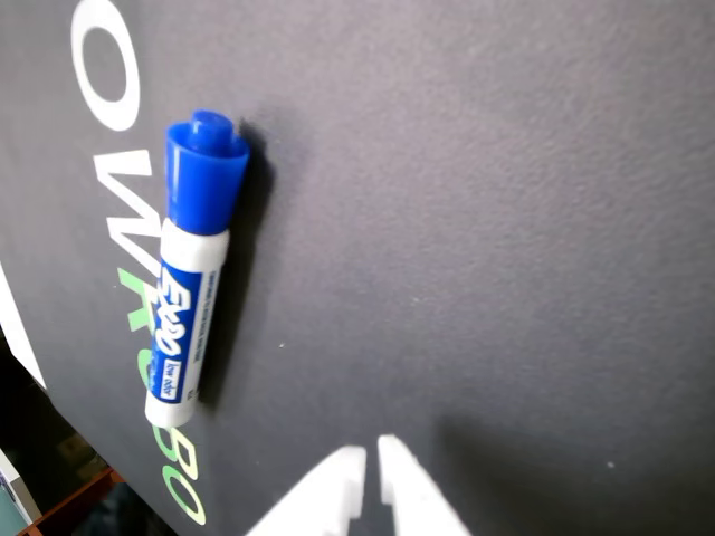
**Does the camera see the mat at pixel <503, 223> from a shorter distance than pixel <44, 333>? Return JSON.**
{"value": true}

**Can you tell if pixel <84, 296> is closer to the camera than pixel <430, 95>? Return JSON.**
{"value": false}

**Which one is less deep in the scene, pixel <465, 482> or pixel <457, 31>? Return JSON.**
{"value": "pixel <457, 31>"}

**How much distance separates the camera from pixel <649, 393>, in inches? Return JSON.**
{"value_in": 2.6}

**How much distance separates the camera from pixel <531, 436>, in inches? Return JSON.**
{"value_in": 3.2}

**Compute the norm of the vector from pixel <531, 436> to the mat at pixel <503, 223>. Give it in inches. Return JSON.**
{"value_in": 1.8}

